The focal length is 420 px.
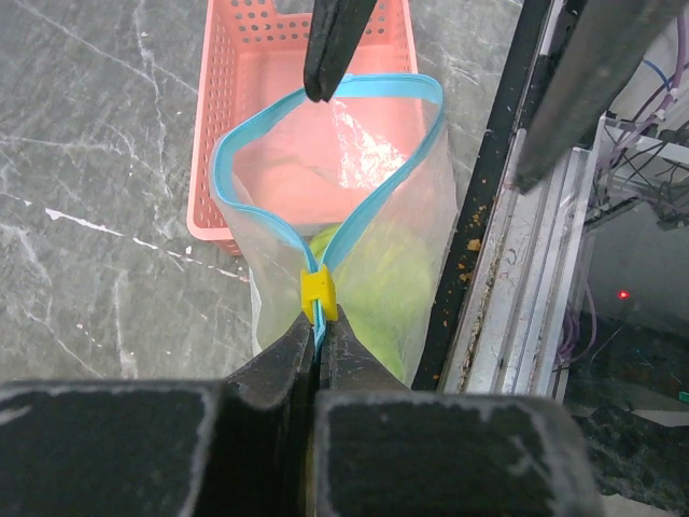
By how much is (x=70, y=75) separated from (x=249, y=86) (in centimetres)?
23.2

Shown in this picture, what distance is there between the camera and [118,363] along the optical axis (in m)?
0.401

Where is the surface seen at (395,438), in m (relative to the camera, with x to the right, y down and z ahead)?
(0.004, 0.013, 0.031)

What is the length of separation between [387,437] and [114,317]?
0.451 m

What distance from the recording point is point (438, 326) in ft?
1.354

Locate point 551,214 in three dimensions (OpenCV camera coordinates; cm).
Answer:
(21.6, -4.8, 43.5)

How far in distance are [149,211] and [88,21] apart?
12.18 inches

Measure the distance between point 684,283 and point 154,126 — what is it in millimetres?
986

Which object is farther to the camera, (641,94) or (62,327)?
(641,94)

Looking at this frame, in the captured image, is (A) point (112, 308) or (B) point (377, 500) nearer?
(B) point (377, 500)

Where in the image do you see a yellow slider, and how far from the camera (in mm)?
[318,292], 118 mm

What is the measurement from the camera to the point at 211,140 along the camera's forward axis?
0.415 metres

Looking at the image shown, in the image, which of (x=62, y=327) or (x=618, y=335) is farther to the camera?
(x=618, y=335)

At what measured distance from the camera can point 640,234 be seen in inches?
34.30

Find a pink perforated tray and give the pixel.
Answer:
[206,162]

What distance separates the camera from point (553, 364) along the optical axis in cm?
38.7

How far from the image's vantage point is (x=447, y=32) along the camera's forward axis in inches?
20.49

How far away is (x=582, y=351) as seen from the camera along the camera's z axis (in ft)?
2.657

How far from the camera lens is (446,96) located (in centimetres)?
48.7
